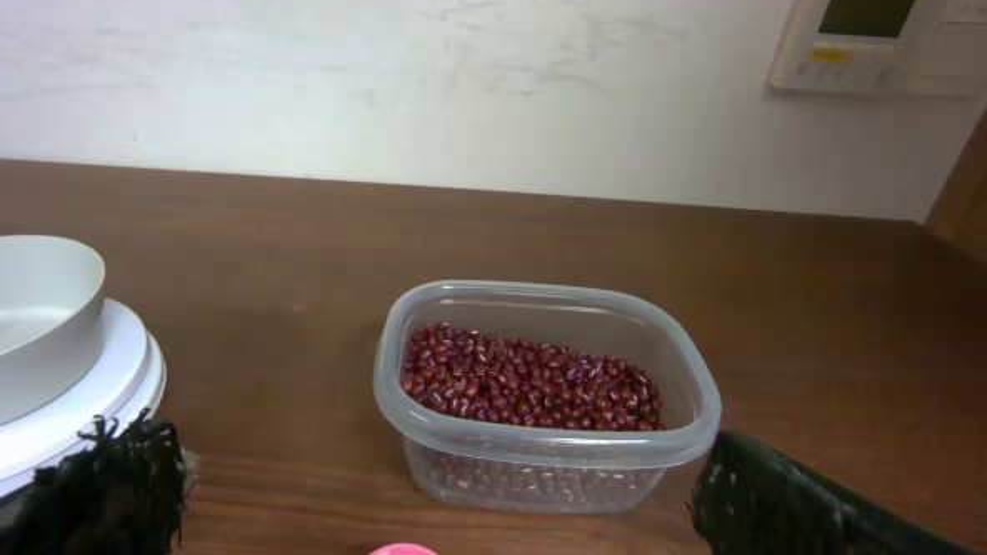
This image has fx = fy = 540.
Prompt: How far away along the pointing direction is the bowl at pixel (14, 295) from the gripper fingertips?
Response: 0.199 m

Prompt: Tell me whether the bowl at pixel (14, 295) sits left of the fingers. Write 1 for yes and 0 for no.
Response: 1

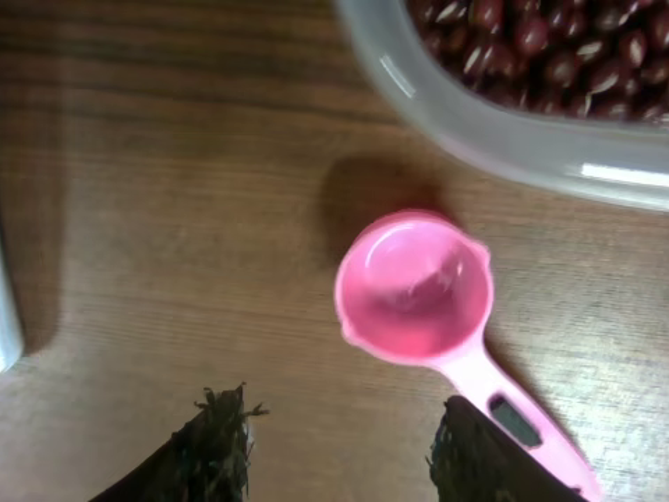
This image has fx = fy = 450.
Prompt: How far away along the pointing direction is the pink scoop cup from the gripper fingertips?
Response: 0.066 m

Prompt: Tell me whether the pink scoop cup sits left of the fingers. Write 1 for yes and 0 for no.
Response: 0

